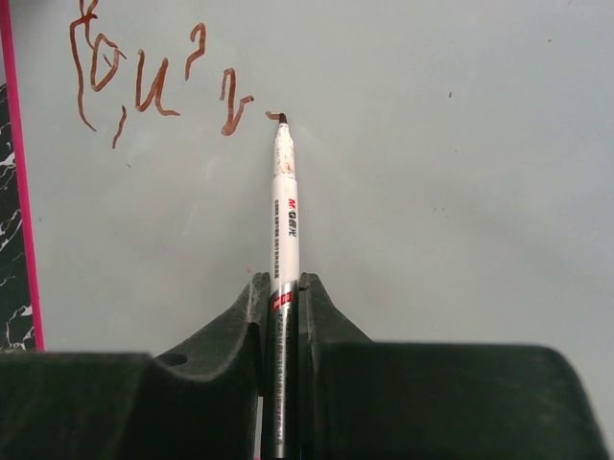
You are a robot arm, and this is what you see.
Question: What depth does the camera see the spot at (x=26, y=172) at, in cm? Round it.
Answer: I'd estimate 22 centimeters.

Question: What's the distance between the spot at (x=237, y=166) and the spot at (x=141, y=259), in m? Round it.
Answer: It comes to 0.08 meters.

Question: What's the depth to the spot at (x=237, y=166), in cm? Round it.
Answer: The depth is 19 centimeters.

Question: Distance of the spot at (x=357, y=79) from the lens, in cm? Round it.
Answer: Looks like 16 centimeters.

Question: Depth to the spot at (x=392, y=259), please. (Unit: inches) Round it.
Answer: About 7 inches.

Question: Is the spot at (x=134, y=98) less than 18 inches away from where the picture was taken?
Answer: yes

